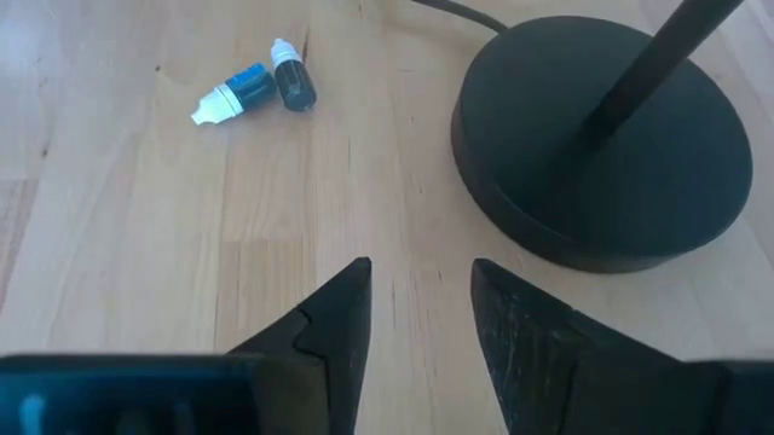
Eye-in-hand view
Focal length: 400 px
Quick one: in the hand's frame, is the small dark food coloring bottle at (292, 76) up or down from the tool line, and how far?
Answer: Up 5.1 cm
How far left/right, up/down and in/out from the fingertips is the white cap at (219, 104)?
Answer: Left 10.0 cm, then up 3.7 cm, then forward 12.2 cm
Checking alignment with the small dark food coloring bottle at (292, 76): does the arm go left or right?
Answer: Left
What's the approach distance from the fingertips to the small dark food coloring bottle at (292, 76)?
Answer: 13.3 cm
